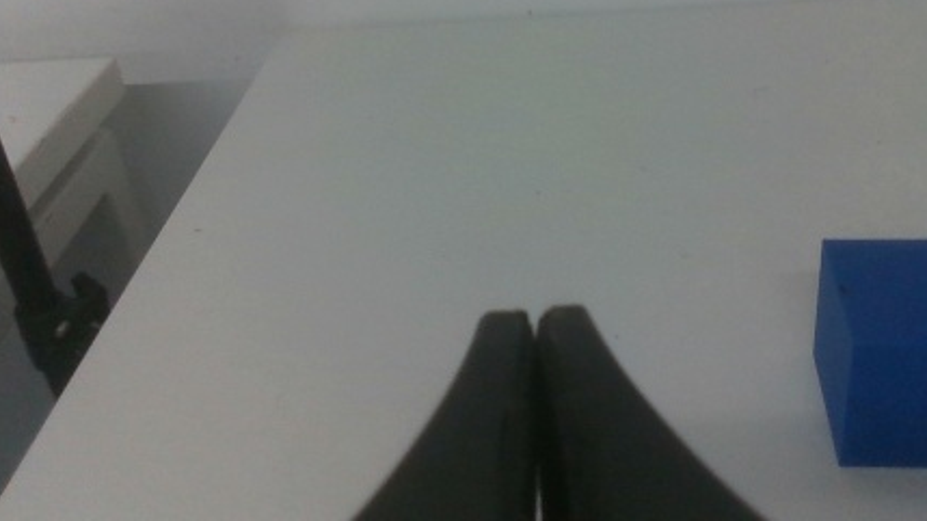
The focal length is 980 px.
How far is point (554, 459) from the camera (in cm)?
9.4
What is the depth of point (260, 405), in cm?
34.7
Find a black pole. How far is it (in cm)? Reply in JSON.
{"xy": [46, 312], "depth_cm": 46.4}
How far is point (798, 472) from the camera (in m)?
0.302
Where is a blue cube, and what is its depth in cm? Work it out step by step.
Pixel: (925, 346)
Edges: (924, 241), (924, 465)
Apparent size = 465 − 241 = 224 px
Actual size ≈ 6.8 cm
Distance from the camera = focal length × actual size ÷ apparent size = 980 × 6.8 ÷ 224 = 29.8 cm
